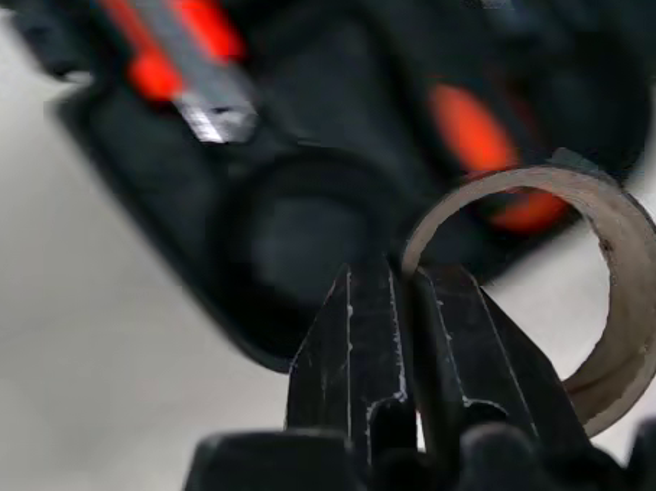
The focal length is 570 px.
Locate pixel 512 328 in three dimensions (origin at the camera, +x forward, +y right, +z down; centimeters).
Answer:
(7.6, 2.5, 1.1)

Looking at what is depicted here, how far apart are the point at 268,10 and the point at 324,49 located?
0.020 meters

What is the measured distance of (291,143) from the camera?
6.26 inches

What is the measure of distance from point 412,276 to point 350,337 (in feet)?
0.083

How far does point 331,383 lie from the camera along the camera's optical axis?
0.217ft

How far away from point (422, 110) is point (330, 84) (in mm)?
27

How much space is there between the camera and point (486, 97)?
0.155 metres

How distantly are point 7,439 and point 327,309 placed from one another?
0.147 meters

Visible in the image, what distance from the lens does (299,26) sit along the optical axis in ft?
0.527

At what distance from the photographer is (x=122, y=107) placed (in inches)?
6.29

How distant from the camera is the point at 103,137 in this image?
0.523 ft

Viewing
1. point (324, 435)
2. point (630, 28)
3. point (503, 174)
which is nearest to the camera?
point (324, 435)

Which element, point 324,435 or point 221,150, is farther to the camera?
point 221,150

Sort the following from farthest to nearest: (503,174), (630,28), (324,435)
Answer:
(630,28) → (503,174) → (324,435)

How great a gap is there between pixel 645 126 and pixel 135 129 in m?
0.146

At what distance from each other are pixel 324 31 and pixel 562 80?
6.9 centimetres

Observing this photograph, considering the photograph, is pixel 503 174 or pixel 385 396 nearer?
pixel 385 396

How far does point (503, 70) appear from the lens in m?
0.156

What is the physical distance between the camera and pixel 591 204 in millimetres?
108

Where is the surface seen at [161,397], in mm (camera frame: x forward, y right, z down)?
(175, -51, 47)

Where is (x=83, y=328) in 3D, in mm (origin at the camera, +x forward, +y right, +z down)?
(178, -75, 26)

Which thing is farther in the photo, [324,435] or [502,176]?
[502,176]

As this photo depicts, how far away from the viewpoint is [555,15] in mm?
152
